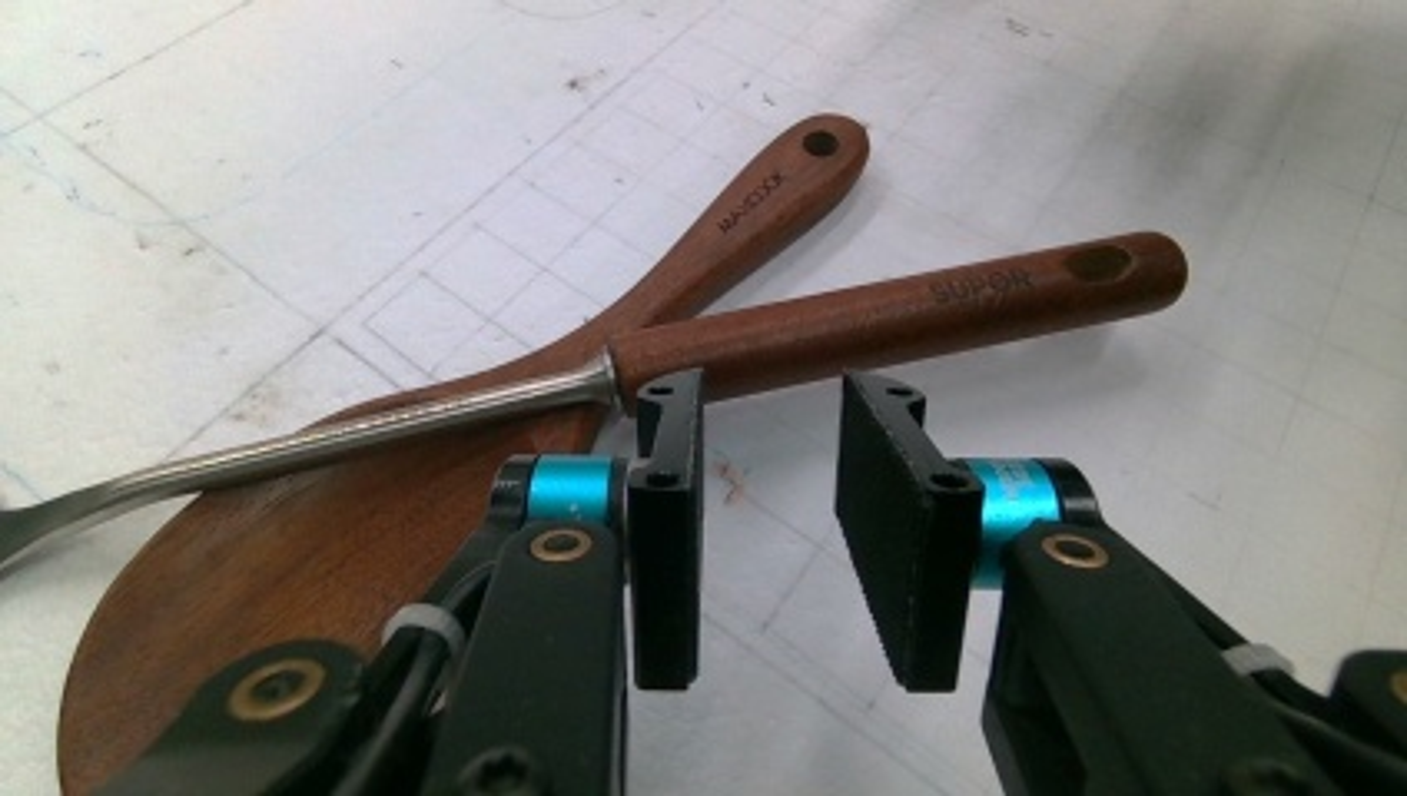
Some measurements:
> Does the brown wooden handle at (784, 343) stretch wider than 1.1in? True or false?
false
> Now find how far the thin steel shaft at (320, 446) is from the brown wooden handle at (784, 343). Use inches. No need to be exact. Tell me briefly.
approx 4in
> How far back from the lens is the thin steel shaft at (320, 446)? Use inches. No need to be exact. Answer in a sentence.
It's about 6in away.
